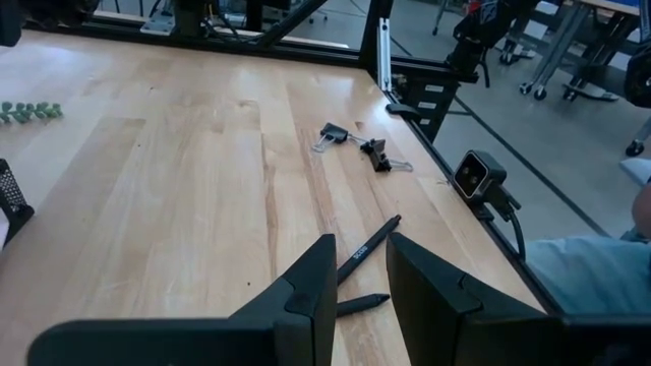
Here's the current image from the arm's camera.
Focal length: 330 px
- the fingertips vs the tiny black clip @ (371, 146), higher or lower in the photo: lower
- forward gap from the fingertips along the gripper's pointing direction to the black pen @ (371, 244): 17 cm
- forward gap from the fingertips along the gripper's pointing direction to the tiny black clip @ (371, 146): 33 cm
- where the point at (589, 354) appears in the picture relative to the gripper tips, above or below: below
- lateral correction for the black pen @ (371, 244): right
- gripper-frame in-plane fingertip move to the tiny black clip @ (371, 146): 5 cm right, 4 cm down
